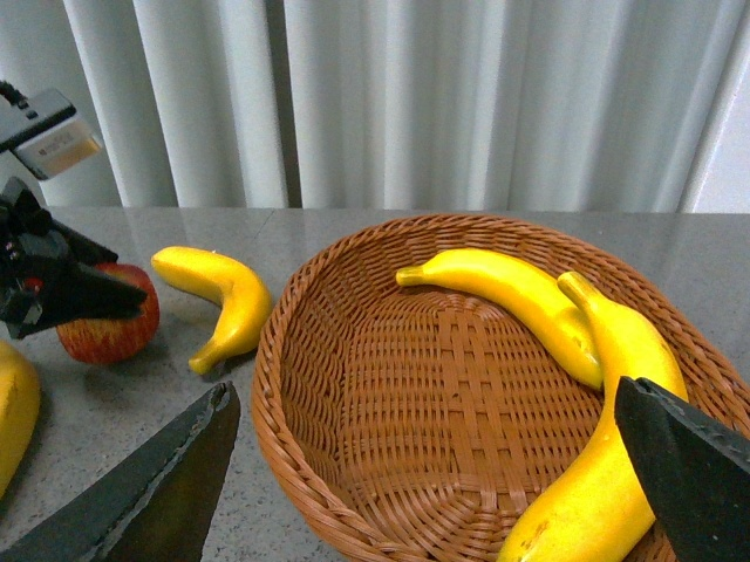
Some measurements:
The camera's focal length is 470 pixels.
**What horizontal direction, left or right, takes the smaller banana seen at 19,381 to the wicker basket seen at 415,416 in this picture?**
Right.

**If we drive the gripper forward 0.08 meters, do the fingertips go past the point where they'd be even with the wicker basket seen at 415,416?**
No.

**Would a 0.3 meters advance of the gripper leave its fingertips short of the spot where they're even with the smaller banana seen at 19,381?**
No.

